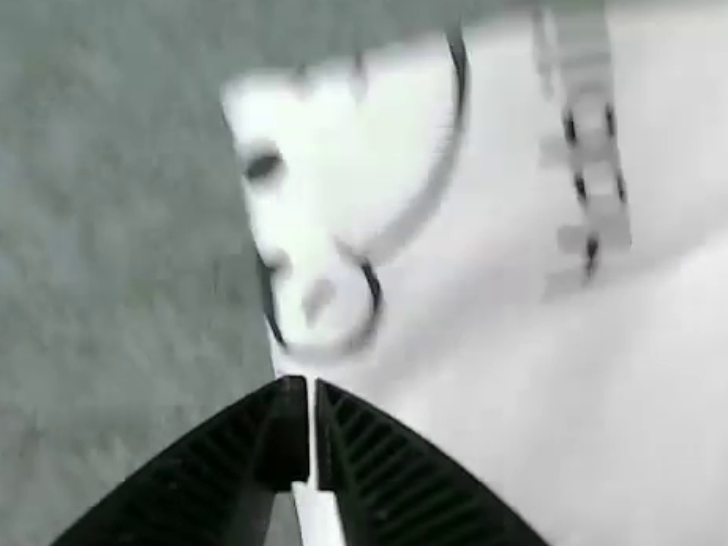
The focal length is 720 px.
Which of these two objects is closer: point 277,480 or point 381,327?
point 277,480

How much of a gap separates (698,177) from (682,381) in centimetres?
5.4

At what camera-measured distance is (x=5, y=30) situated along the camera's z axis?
18.6 cm

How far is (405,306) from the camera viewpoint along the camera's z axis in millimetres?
185

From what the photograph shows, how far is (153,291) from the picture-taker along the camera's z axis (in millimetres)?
182

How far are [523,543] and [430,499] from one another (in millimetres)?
14

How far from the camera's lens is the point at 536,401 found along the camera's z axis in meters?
0.186

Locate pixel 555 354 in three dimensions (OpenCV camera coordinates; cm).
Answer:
(4.9, 2.1, 18.7)

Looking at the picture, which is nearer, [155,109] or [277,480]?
[277,480]

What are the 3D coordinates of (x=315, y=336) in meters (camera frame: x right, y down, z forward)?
(-0.013, 0.016, 0.183)

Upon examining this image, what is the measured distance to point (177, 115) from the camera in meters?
0.188

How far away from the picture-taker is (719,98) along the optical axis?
200mm

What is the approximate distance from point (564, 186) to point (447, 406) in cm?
6.5

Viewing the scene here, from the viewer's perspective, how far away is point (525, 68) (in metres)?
0.195

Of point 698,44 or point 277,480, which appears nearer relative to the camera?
point 277,480

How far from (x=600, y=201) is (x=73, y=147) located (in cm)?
13.8

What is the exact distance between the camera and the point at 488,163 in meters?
0.190

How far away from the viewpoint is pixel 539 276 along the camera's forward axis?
0.618 ft

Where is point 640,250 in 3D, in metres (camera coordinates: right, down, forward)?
(0.072, -0.006, 0.191)

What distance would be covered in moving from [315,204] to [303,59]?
0.041 m

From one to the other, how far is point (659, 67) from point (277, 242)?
0.114 m
